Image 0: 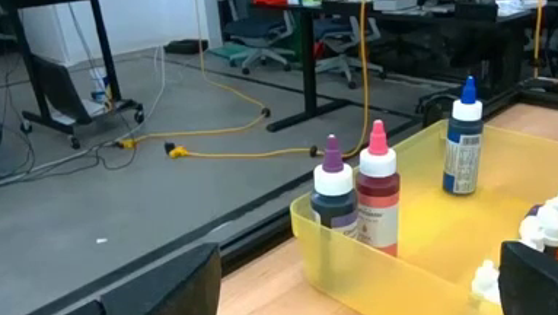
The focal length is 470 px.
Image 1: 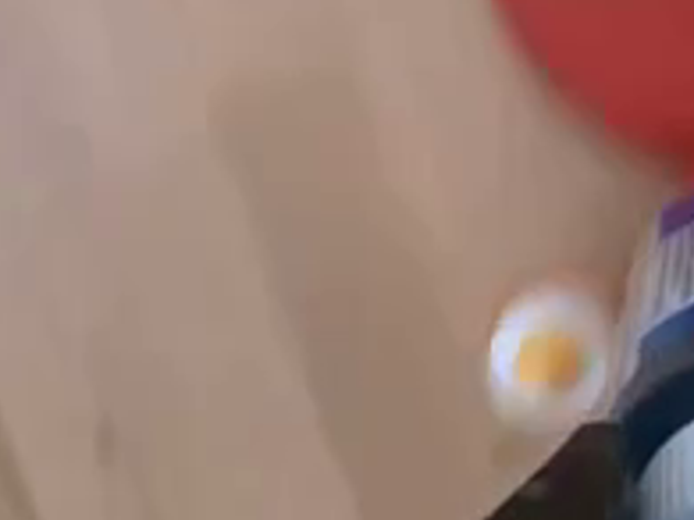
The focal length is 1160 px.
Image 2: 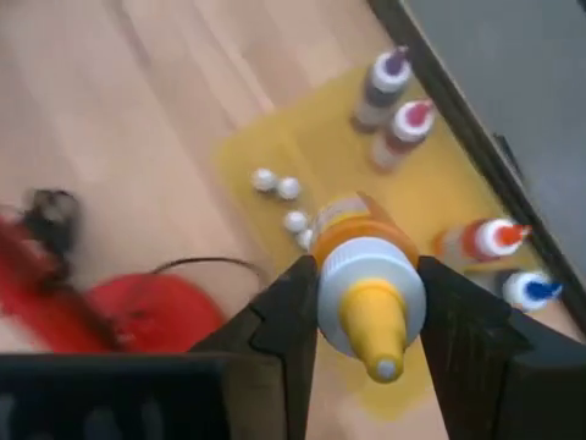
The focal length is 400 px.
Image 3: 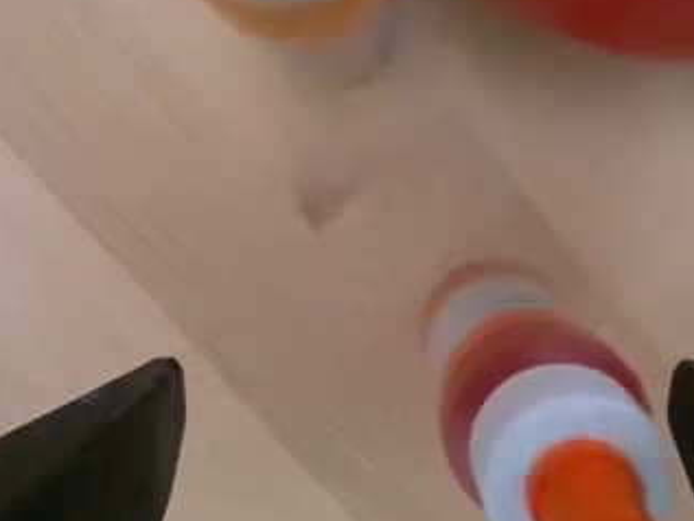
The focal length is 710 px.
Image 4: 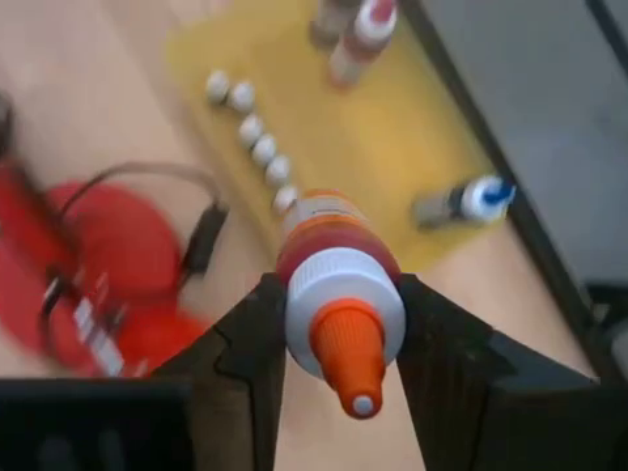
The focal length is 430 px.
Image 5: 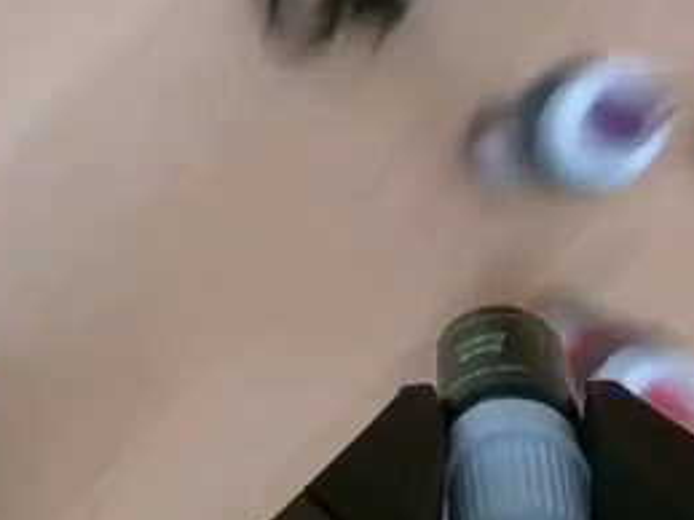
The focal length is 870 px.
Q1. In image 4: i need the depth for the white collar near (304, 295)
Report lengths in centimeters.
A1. Roughly 9cm from the viewpoint.

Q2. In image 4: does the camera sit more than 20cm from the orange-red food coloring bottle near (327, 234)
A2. nope

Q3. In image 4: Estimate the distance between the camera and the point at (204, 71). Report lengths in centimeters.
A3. It's roughly 38cm from the lens.

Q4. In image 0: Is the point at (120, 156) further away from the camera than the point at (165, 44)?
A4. nope

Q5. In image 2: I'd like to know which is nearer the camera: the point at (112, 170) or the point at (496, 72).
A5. I'd say the point at (112, 170).

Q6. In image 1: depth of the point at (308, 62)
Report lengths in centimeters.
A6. The depth is 35cm.

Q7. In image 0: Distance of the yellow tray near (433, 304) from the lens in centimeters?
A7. Looks like 28cm.

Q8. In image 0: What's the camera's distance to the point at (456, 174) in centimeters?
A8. 47cm or so.

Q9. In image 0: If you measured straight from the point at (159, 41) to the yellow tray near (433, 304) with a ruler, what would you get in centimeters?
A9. approx 478cm

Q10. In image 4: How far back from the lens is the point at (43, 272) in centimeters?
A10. It's about 23cm away.

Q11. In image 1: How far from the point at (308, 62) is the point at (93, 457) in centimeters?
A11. 13cm

